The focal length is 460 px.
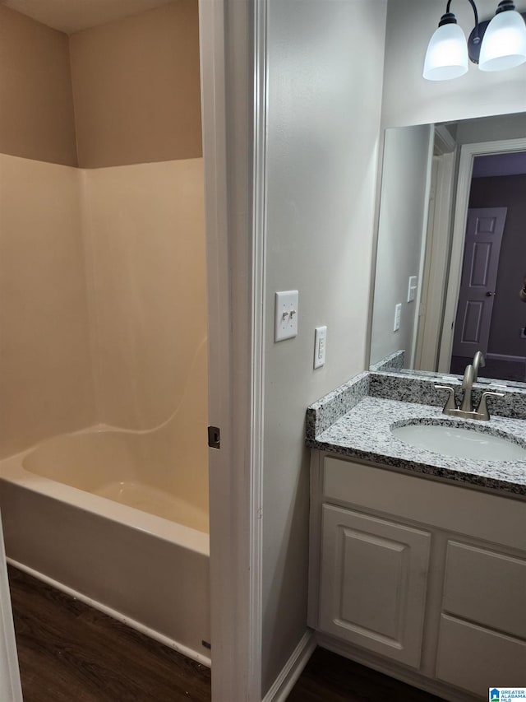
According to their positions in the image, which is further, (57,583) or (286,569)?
(57,583)

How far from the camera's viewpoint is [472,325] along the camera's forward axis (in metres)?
1.67

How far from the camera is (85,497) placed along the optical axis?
178cm

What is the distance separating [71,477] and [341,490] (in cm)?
156

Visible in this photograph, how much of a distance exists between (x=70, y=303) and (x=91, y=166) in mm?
693

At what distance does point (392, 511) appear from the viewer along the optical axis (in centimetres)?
134

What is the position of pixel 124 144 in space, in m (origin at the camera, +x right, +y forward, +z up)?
(-0.66, 2.17, 0.98)

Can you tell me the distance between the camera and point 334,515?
1.44 metres

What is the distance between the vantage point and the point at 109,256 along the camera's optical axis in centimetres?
235

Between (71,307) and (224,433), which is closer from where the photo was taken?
(224,433)

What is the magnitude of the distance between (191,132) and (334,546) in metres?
1.76

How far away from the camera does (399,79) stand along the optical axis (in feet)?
5.36

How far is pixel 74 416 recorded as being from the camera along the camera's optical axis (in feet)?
8.02

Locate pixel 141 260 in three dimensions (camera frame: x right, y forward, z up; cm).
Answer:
(-60, 227, 45)

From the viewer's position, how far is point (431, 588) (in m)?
1.33

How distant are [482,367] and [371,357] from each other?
409 mm

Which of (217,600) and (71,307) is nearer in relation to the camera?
(217,600)

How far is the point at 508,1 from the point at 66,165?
1929 millimetres

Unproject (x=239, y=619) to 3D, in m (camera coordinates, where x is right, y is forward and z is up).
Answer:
(-0.06, 1.23, -0.72)

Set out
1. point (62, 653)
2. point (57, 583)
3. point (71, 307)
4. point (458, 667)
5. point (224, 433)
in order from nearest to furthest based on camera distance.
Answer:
point (224, 433) → point (458, 667) → point (62, 653) → point (57, 583) → point (71, 307)

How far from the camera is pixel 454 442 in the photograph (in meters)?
1.55

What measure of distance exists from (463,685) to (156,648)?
101 centimetres

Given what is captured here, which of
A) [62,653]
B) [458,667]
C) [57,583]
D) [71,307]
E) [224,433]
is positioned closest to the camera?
[224,433]
